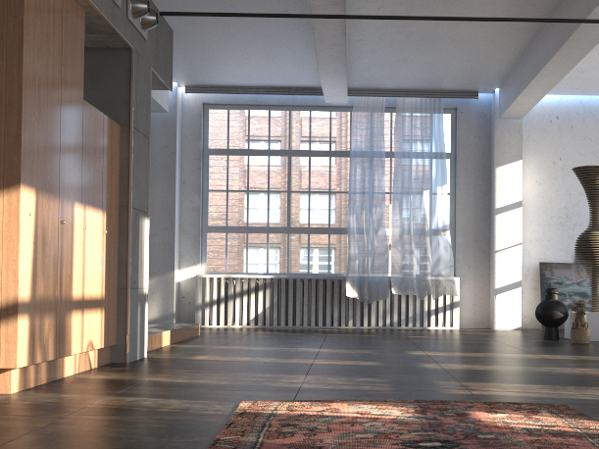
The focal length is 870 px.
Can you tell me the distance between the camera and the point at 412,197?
1436cm

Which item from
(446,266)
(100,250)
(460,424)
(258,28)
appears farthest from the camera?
(446,266)

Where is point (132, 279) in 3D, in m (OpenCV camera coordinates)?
(-1.44, 0.49, 7.76)

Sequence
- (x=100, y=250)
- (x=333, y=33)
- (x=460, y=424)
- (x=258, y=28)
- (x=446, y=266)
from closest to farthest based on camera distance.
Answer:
(x=460, y=424), (x=100, y=250), (x=333, y=33), (x=258, y=28), (x=446, y=266)

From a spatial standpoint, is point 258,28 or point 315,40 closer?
point 315,40

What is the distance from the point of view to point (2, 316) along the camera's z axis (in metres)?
5.41

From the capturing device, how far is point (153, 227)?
14473mm

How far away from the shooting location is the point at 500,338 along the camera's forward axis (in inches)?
449

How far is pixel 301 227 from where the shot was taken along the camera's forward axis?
14664mm

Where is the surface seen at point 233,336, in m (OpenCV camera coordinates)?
(-0.87, 1.50, 11.65)

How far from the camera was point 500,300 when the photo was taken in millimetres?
14030

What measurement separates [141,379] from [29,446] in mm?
2585

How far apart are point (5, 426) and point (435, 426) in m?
2.00

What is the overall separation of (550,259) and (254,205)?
16.7 feet

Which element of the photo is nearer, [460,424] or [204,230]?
[460,424]

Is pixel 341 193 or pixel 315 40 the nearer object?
pixel 315 40

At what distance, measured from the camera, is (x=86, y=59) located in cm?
780

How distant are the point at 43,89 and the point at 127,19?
1.94 m

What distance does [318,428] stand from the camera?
3.93m

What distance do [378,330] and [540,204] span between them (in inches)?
144

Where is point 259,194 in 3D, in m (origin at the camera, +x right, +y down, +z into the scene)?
(-0.66, -0.50, 14.75)

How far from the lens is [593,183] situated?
1124 cm

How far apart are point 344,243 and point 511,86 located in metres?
3.78
